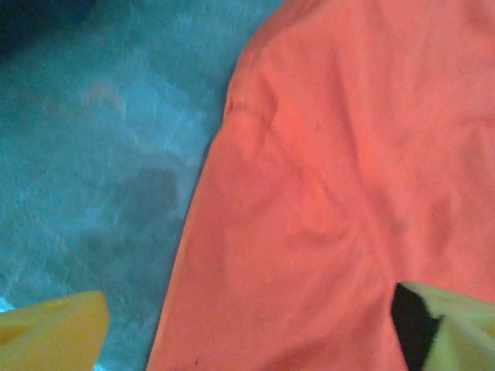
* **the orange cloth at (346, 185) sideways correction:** Right by 5.8 cm.
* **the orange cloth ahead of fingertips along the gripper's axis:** 9.5 cm.
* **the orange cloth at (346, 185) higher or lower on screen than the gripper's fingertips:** Higher.
